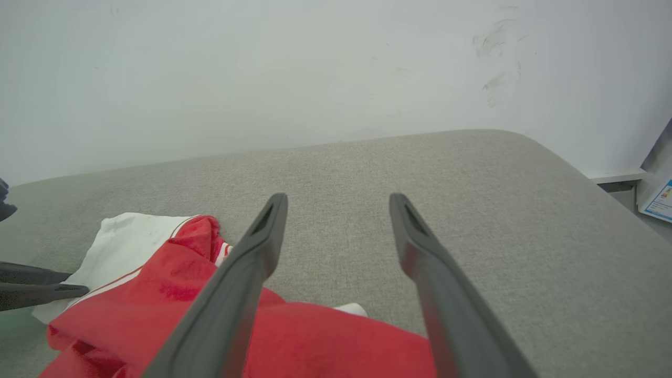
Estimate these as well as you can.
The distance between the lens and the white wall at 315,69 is 539 millimetres.
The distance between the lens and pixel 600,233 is 243 millimetres.
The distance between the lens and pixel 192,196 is 348 millimetres.
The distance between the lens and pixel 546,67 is 544 millimetres.
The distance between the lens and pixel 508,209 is 278 millimetres.
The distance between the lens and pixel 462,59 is 532 millimetres.
